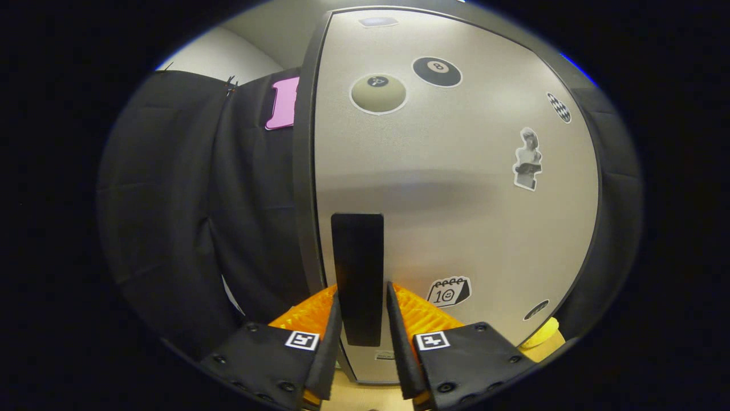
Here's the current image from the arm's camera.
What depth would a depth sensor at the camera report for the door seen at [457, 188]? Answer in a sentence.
I'd estimate 12.6 cm.
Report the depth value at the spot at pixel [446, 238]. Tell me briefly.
About 13.3 cm.
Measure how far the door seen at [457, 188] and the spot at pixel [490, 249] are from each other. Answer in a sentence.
It's about 7.3 cm.
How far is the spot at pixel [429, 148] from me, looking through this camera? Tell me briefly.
Depth: 12.2 cm.
